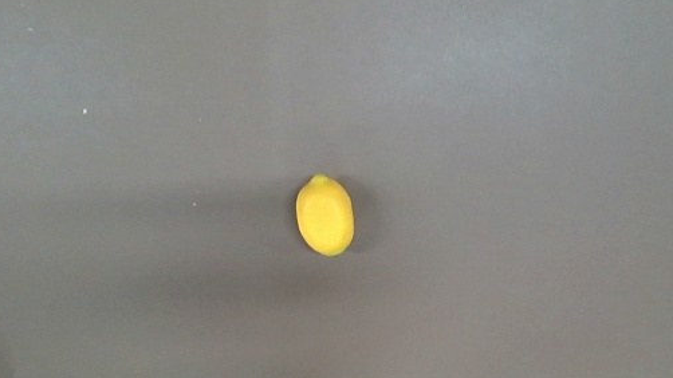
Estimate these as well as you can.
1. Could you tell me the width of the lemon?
6.2 centimetres
